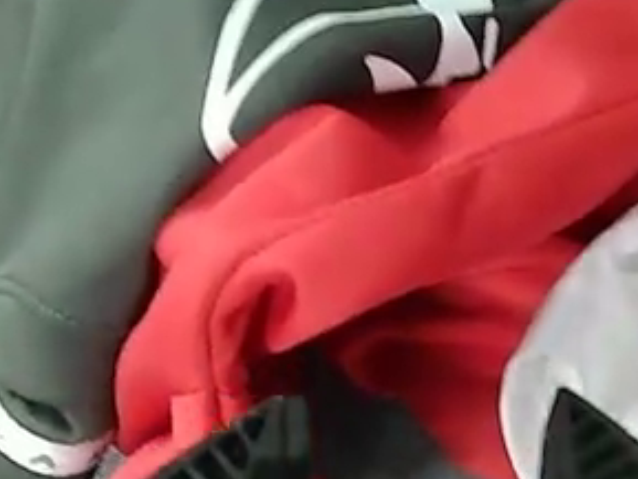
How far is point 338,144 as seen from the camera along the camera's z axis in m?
0.171

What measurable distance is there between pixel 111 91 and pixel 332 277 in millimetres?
81

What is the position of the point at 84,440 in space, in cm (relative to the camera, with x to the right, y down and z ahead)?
(-5.2, 4.5, 22.3)

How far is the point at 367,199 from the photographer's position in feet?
0.496

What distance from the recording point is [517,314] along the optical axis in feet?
0.680

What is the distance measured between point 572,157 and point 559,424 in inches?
1.95

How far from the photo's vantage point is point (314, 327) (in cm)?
15.6

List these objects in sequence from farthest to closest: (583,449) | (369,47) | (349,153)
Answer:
(369,47), (349,153), (583,449)

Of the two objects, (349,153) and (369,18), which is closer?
(349,153)

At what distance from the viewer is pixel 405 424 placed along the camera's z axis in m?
0.247

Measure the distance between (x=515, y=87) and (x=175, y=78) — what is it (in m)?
0.068

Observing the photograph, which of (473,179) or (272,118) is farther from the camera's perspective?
(272,118)

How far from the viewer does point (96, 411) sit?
21.8cm

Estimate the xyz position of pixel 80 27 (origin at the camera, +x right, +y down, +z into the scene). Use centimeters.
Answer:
(-5.1, -4.5, 21.7)

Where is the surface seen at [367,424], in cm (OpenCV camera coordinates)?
(1.2, 4.7, 25.1)

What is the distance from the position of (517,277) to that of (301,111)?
0.058m

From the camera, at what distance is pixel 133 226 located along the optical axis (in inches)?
7.73

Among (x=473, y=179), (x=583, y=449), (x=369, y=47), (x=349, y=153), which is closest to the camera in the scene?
(x=583, y=449)

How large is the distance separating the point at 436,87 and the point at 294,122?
0.032 m

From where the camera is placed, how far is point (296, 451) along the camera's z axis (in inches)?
4.78

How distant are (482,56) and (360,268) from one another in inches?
2.66

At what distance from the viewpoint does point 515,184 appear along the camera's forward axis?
0.152 metres

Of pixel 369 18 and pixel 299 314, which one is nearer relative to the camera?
pixel 299 314
